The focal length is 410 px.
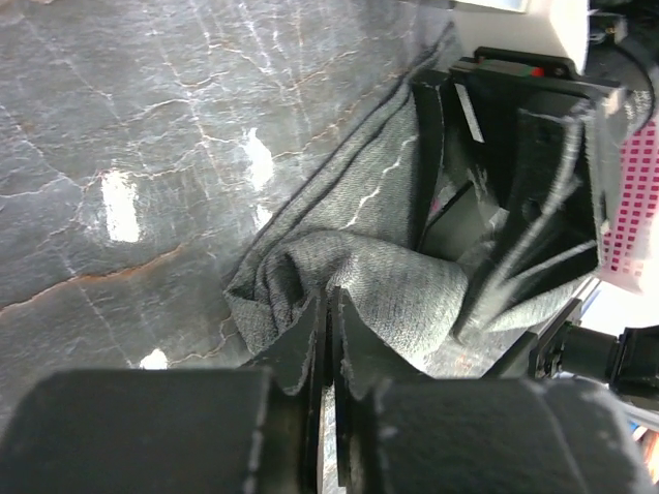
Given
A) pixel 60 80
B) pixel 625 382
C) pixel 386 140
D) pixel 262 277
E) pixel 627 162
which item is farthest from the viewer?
pixel 627 162

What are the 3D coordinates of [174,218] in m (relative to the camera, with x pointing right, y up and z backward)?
(-0.051, 0.009, -0.133)

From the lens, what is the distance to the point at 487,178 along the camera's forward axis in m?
0.230

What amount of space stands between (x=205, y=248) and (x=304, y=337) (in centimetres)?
6.3

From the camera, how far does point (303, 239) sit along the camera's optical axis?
0.167 metres

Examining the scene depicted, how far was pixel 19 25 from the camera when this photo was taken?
3.84 inches

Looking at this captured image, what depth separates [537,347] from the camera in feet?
1.534

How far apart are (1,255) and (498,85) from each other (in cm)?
18.2

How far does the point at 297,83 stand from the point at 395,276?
0.092 meters

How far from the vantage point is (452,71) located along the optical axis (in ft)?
0.628

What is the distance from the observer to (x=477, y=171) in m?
0.226

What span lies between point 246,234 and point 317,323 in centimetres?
6.0

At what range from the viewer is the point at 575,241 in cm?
18.2

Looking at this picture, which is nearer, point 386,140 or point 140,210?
point 140,210

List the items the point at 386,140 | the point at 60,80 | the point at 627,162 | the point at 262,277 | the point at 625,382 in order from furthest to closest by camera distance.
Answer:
1. the point at 627,162
2. the point at 625,382
3. the point at 386,140
4. the point at 262,277
5. the point at 60,80

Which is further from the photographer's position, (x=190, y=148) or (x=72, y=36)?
(x=190, y=148)

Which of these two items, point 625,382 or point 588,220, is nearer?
point 588,220

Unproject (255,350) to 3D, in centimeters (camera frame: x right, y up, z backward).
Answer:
(-2.9, -4.1, -16.0)

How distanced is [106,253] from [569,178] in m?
0.163

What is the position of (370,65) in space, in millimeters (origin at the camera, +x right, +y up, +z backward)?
(19, 85, -189)

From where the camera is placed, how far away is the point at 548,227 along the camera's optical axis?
0.175 meters

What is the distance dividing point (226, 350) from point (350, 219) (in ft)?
0.267

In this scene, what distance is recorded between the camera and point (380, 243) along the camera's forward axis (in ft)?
0.619
